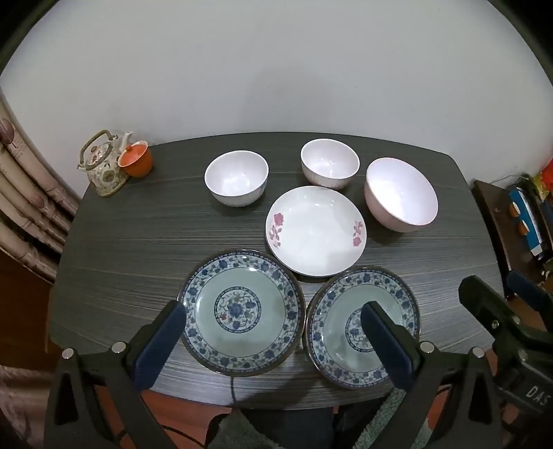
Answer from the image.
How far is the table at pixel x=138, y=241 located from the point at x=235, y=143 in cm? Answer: Roughly 35.3 centimetres.
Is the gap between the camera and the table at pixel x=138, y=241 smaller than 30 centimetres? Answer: No
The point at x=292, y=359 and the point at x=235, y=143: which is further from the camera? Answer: Probably the point at x=235, y=143.
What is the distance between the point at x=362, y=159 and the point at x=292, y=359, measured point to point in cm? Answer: Around 49.7 centimetres.
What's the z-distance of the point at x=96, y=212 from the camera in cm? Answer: The point at x=96, y=212 sits about 44.2 centimetres away.
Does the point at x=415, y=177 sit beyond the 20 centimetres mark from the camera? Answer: Yes
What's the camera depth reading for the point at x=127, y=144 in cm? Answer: Close to 44.6 centimetres.
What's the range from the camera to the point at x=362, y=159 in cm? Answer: Close to 50.2 centimetres.
